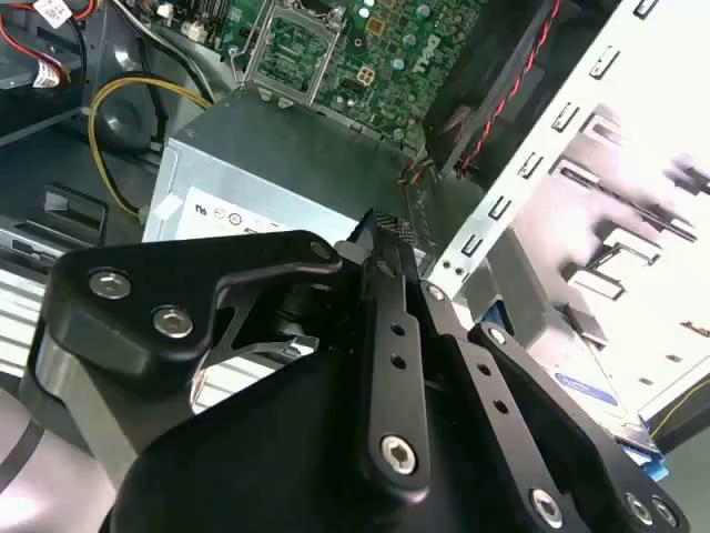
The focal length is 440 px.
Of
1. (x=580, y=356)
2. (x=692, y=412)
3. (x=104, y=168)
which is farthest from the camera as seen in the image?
(x=692, y=412)

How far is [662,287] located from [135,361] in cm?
48.2

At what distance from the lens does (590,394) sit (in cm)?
32.4

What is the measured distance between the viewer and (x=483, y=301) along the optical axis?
0.392m

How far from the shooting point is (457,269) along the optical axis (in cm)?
21.3

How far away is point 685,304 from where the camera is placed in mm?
428

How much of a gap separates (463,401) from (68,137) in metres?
0.359

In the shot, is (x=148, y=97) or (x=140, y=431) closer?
(x=140, y=431)

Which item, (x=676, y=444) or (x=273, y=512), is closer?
(x=273, y=512)

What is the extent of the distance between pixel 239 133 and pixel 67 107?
0.524 feet

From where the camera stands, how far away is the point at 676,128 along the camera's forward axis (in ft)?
1.107

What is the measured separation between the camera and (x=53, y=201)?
22.2cm

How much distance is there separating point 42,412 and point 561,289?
41.7 cm

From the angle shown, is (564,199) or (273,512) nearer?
(273,512)

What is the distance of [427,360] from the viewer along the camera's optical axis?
0.369ft

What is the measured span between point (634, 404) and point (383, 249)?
509mm

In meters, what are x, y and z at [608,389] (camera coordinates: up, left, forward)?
(-0.099, -0.201, 0.344)

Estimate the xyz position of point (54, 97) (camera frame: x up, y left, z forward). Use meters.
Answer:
(0.109, 0.196, 0.285)

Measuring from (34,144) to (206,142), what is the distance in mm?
174

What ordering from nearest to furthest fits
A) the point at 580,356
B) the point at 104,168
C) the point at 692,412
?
the point at 104,168
the point at 580,356
the point at 692,412

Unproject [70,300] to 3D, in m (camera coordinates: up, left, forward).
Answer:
(-0.006, 0.045, 0.070)

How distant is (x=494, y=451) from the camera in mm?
76

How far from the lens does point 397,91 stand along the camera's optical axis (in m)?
0.316
